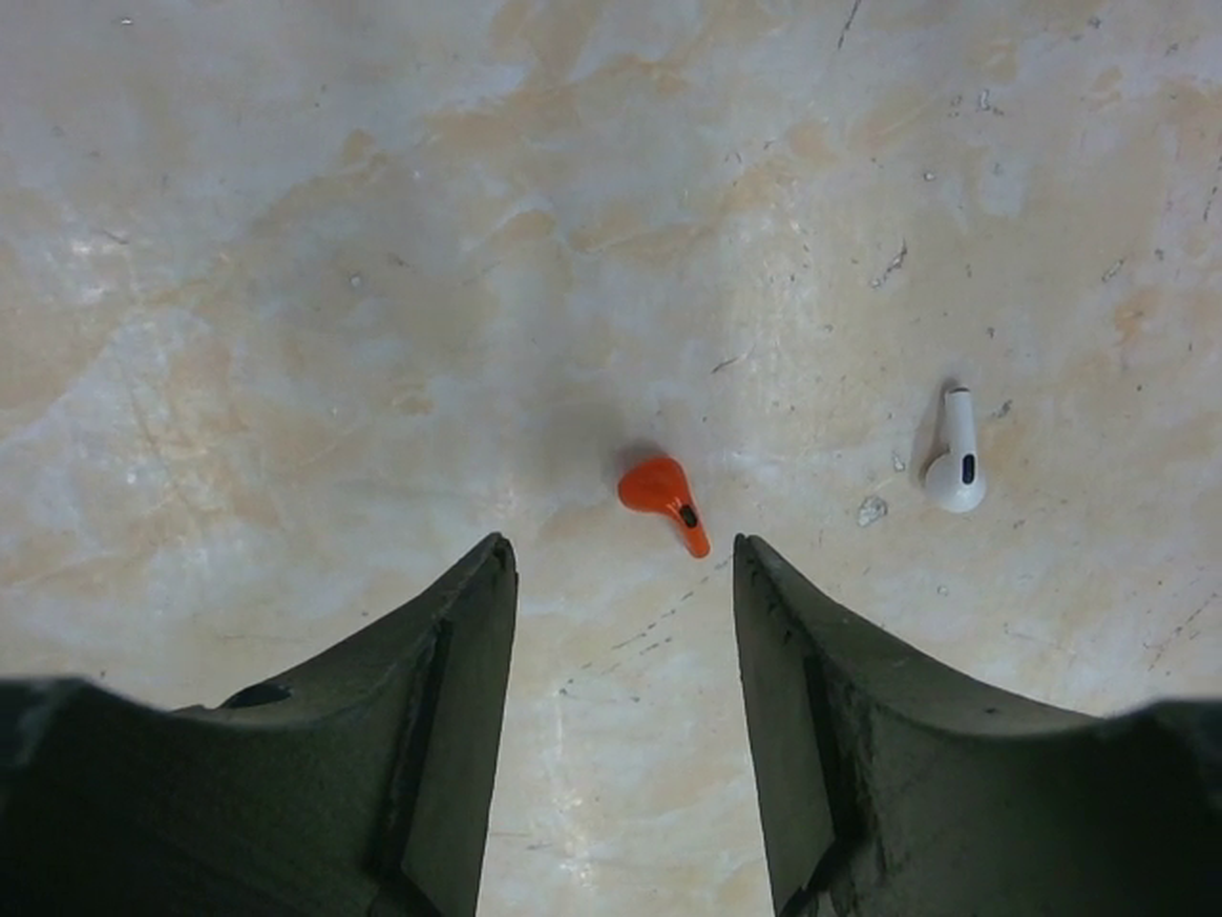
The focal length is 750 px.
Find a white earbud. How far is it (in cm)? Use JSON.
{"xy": [955, 457], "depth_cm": 18.8}
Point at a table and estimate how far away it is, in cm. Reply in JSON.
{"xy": [289, 230], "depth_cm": 14.9}
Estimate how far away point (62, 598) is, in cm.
16.9
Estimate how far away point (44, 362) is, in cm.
14.9
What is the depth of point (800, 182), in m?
0.164
